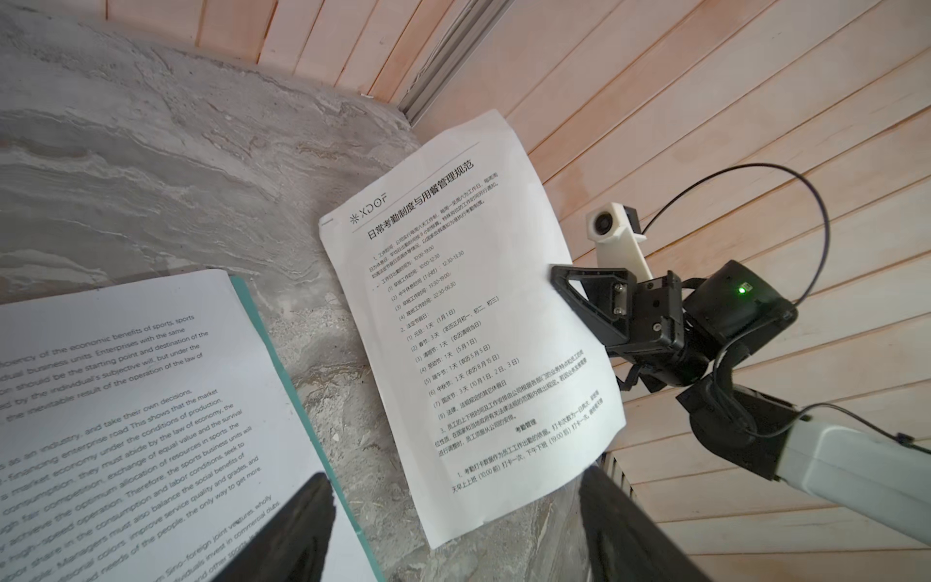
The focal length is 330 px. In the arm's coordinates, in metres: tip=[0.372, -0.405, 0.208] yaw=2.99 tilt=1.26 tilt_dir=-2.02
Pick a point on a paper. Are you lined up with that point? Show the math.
Paper: at (492, 370)
Spot straight below the gripper: (245, 541)
Error right in the image ≈ 0.118 m
Error up in the image ≈ 0.106 m
Image right, in the arm's axes = (cos(yaw), sin(yaw)) = (cos(2.99), sin(2.99)) = (-0.989, 0.151)
Image up, in the arm's axes = (-sin(yaw), cos(yaw)) = (-0.151, -0.989)
Move = error right · image right + error up · image up = 0.118 · (-0.989, 0.151) + 0.106 · (-0.151, -0.989) = (-0.133, -0.087) m
Goal = tip + move = (0.372, -0.405) + (-0.133, -0.087) = (0.239, -0.492) m
Length of the move = √((-0.133)² + (-0.087)²) = 0.159 m
Lined up (within 0.02 m)? 0.159 ≥ 0.02, so no
